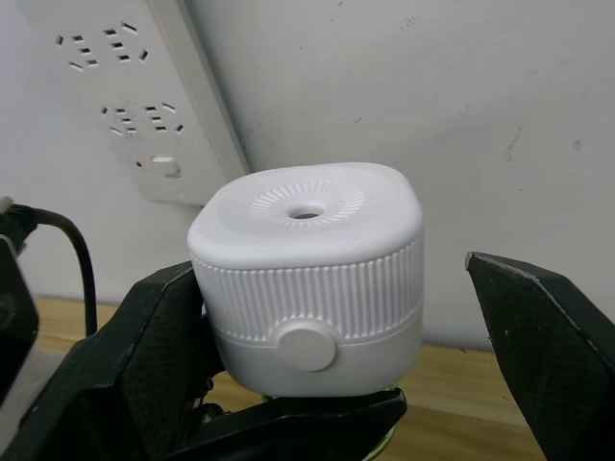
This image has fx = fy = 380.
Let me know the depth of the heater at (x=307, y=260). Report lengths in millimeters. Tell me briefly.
I'd say 69 millimetres.
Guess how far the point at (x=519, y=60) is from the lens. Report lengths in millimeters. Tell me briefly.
I'd estimate 173 millimetres.
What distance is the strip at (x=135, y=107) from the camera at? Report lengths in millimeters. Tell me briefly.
Roughly 227 millimetres from the viewpoint.
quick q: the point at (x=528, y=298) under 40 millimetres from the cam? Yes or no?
No.
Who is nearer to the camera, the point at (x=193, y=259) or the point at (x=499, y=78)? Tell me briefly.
Pretty sure it's the point at (x=193, y=259).
